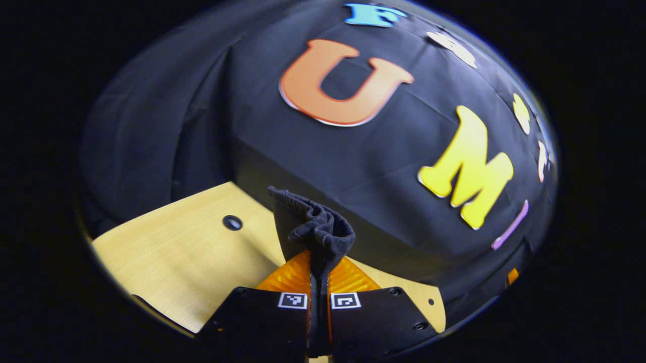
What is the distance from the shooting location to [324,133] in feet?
1.168

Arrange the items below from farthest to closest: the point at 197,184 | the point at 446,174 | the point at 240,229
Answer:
the point at 197,184, the point at 240,229, the point at 446,174

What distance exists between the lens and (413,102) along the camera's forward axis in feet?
0.975

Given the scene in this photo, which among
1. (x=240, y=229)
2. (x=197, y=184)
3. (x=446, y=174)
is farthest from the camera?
(x=197, y=184)

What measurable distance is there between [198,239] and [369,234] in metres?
0.451

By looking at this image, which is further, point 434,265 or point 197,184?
point 197,184

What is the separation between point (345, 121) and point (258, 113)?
22.7cm

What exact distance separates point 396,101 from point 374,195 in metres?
0.269

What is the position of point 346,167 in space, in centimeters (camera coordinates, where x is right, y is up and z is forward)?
(5.9, 4.4, 37.2)

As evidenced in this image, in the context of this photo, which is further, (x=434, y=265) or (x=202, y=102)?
(x=434, y=265)

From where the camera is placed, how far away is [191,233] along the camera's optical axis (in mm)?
276

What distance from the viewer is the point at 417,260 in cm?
42.8

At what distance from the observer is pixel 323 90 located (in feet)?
1.073

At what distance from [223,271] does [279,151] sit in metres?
0.350

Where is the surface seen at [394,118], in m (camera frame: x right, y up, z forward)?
(0.170, 0.172, 0.318)

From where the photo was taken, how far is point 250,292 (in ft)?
0.198

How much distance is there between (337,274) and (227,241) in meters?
0.352

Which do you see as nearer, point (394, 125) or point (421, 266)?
point (394, 125)

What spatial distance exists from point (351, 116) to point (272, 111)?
0.641 ft

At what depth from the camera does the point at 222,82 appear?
33.4cm

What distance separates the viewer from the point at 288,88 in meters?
0.334

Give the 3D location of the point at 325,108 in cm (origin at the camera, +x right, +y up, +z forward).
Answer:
(0.9, 19.9, 33.8)

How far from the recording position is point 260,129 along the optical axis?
0.378 metres
